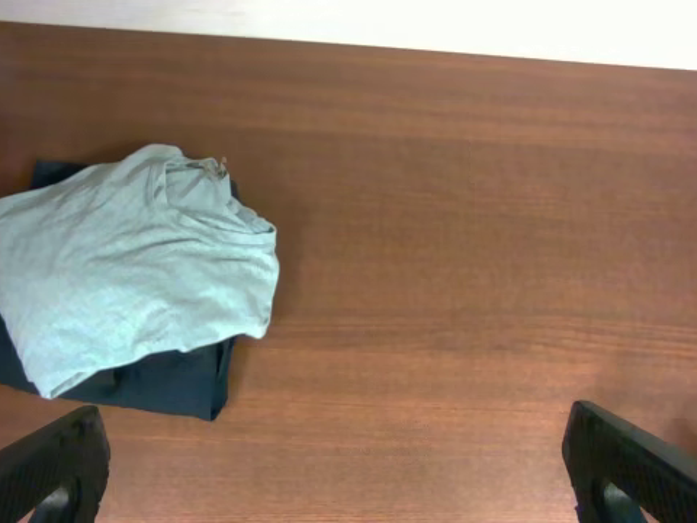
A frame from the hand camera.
Work out how far the navy garment at (174, 382) is from the camera's viewpoint.
a. 125 mm b. 235 mm c. 444 mm
c
do i go right to grab the navy garment at (174, 382)?
a. Yes b. No
b
